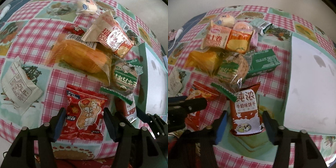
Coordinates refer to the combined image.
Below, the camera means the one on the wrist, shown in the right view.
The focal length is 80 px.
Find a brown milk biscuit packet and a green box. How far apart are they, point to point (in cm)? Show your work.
Brown milk biscuit packet: pixel (247, 113), depth ≈ 10.8 cm
Green box: pixel (263, 63), depth ≈ 12.7 cm
Difference in the image plane ≈ 8.4 cm
Depth difference = 12.7 − 10.8 = 1.9 cm
Distance = √(difference in the image plane² + depth difference²) = √(8.4² + 1.9²) = 8.6 cm
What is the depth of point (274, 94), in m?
0.14
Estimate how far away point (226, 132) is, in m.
0.12
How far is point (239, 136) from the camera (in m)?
0.10
